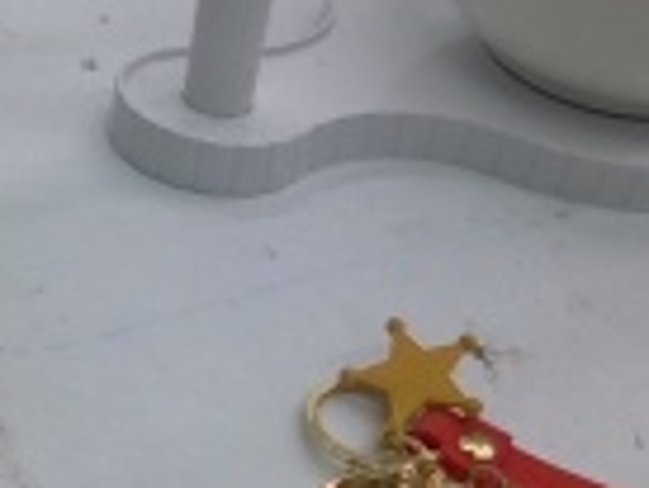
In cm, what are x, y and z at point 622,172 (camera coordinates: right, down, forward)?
(8.8, -2.1, 31.2)

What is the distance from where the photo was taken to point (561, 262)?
0.285 meters

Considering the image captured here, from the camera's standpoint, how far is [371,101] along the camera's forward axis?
31.0 centimetres

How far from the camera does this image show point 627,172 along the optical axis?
312 millimetres

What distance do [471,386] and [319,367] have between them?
0.035 m

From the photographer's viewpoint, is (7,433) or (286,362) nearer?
(7,433)

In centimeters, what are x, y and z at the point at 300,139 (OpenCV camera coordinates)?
(-0.7, -2.9, 28.5)

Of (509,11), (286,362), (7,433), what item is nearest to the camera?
(7,433)

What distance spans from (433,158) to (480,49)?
6.4cm

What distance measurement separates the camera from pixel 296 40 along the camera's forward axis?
332 millimetres

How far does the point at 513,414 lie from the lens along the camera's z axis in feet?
0.760

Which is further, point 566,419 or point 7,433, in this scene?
point 566,419

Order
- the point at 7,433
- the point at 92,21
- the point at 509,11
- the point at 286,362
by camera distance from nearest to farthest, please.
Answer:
the point at 7,433
the point at 286,362
the point at 509,11
the point at 92,21

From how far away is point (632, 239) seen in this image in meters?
0.304

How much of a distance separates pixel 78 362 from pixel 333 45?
0.538 feet

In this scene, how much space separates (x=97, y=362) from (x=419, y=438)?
0.226ft

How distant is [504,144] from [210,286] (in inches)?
4.43

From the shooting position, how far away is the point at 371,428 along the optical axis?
21.9 cm

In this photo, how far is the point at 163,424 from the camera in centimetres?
20.6

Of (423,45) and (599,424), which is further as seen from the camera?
(423,45)

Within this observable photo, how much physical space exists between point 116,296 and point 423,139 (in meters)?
0.119

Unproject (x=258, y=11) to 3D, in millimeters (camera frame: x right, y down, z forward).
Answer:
(-18, -62, 272)

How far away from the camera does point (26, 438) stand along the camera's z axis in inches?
7.69
